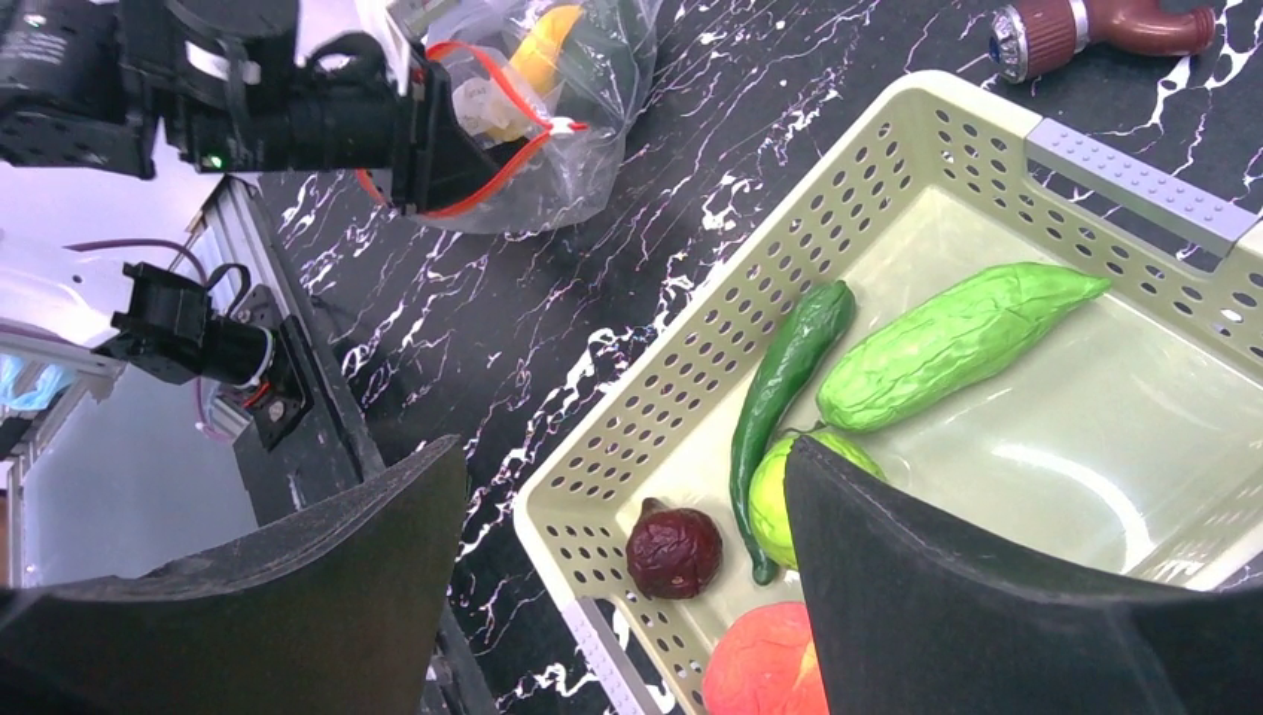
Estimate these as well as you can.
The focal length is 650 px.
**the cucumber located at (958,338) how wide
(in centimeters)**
4.3 cm.

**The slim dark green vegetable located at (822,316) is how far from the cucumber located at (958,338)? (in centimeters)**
6.9 cm.

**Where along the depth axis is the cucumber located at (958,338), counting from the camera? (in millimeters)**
284 mm.

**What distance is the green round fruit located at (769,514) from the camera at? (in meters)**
0.290 m.

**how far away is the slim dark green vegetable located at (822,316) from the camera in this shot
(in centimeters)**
33.4 cm.

